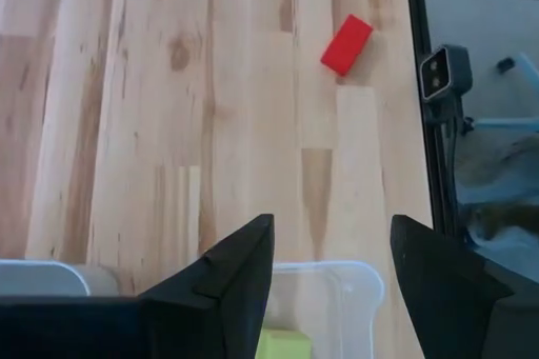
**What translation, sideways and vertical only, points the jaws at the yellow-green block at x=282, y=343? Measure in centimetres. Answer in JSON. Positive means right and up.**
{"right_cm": -3.1, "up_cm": -17.1}

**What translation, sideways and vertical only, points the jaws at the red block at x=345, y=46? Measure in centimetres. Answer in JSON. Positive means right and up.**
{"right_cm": 2.9, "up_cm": 5.8}

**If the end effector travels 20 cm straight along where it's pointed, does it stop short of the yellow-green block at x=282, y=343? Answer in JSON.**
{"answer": false}

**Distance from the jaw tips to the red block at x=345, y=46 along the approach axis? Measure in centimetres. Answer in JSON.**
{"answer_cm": 28.3}

